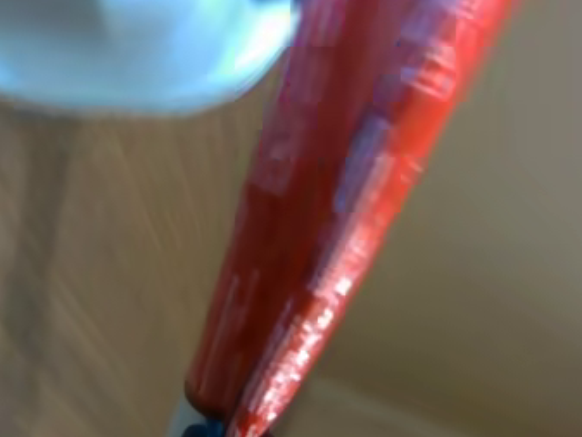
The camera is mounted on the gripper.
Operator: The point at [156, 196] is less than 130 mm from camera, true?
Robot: no
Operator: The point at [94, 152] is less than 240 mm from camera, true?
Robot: yes
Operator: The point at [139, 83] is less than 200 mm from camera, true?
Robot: yes
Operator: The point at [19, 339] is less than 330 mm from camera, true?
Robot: yes
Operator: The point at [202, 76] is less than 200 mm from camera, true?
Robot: yes
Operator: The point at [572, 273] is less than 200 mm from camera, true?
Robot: no
